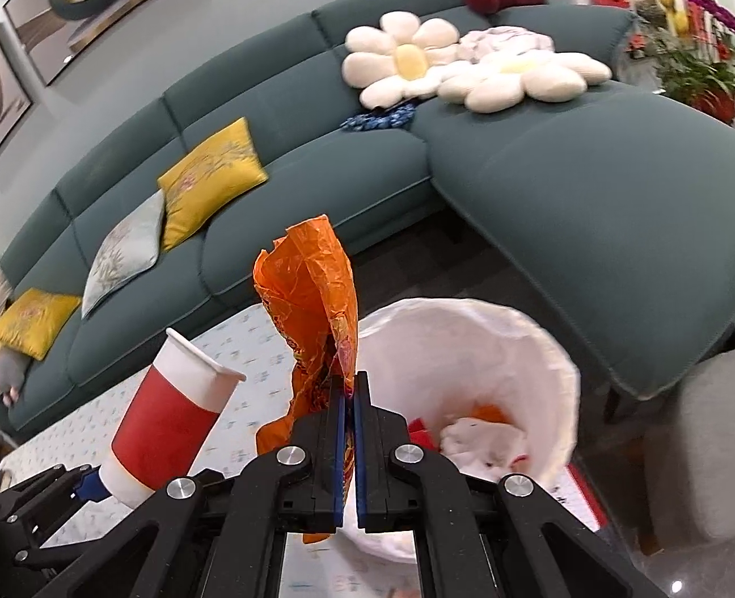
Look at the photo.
**Question:** How far into the scene is the point at 238,186, counting from the camera? Reply in plain English.
**Answer:** The distance between the lens and the point at 238,186 is 98.2 cm.

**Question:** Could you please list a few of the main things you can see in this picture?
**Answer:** Sofa, cushions, cup, orange wrapper, bin

**Question:** Range to the teal corner sofa seen at 575,172? Reply in plain English.
**Answer:** In this image, the depth of the teal corner sofa seen at 575,172 is roughly 50.4 cm.

**Question:** Is the white-lined trash bin seen at 546,371 or the point at 246,26 the nearer one? Reply in plain English.
**Answer:** Comparing the white-lined trash bin seen at 546,371 with the point at 246,26, the nearer to the camera is the white-lined trash bin seen at 546,371.

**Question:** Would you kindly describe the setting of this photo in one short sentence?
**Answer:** It is a living room with a patterned table in front of a sofa.

**Question:** How far would I have to move to get from the white-lined trash bin seen at 546,371 to the teal corner sofa seen at 575,172 in a straight line? Reply in plain English.
**Answer:** A straight line from the white-lined trash bin seen at 546,371 to the teal corner sofa seen at 575,172 would be 40.7 cm long.

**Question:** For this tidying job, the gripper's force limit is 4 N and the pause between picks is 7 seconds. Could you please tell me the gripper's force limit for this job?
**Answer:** 4 N

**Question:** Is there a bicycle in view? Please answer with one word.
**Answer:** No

